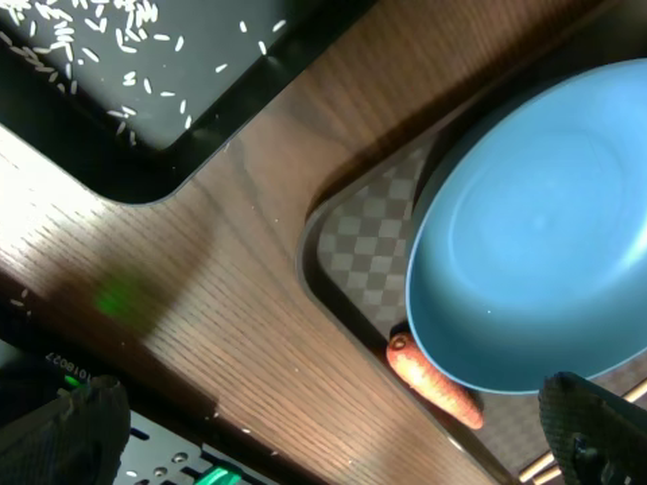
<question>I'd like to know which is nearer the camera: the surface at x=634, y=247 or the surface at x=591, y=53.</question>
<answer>The surface at x=591, y=53 is in front.</answer>
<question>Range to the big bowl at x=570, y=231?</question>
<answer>Looks like 277mm.</answer>
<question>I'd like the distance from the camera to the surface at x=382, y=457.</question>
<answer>It's about 377mm away.</answer>
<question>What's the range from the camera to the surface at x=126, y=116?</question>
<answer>I'd estimate 207mm.</answer>
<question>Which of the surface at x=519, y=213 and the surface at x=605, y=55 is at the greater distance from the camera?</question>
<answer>The surface at x=519, y=213 is farther.</answer>
